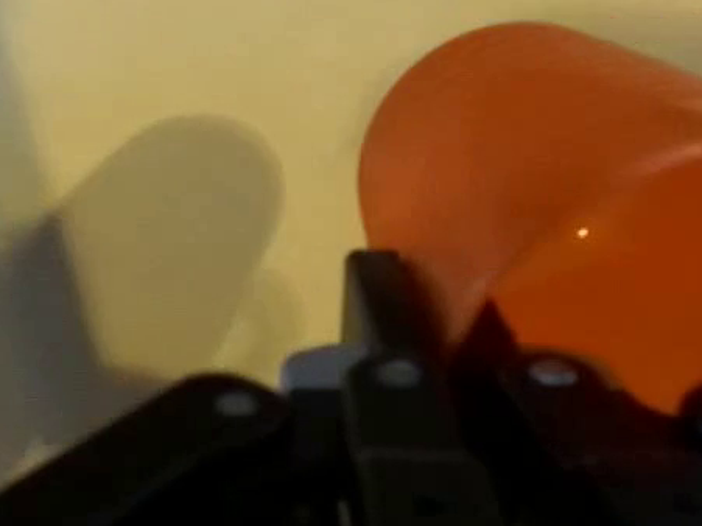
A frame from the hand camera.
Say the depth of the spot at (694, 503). 10.4cm.
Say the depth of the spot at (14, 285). 38.8cm.
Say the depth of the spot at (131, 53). 34.3cm.
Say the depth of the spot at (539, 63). 19.0cm.
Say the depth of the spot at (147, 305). 39.8cm.
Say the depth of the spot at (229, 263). 39.2cm.
